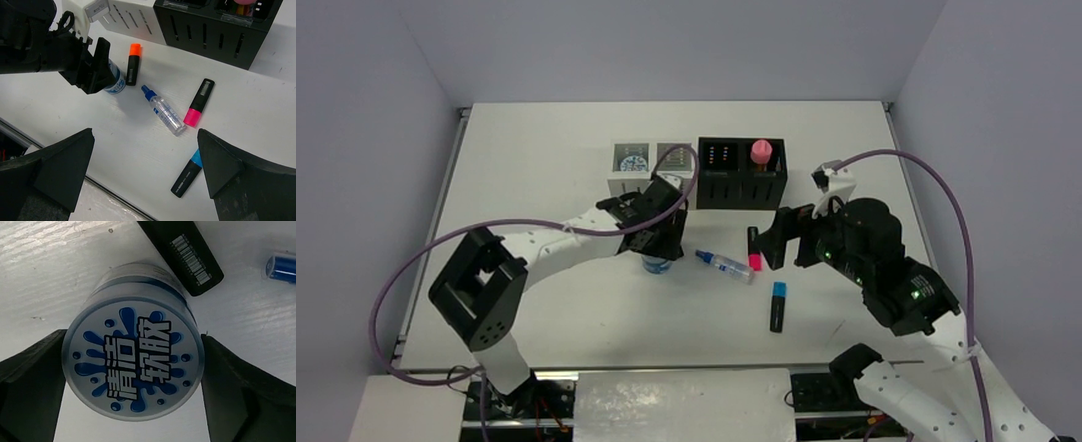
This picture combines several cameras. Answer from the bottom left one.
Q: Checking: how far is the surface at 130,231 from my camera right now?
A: ~0.177 m
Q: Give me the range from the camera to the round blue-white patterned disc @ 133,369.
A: ~0.133 m
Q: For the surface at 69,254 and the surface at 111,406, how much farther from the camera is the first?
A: ~0.042 m
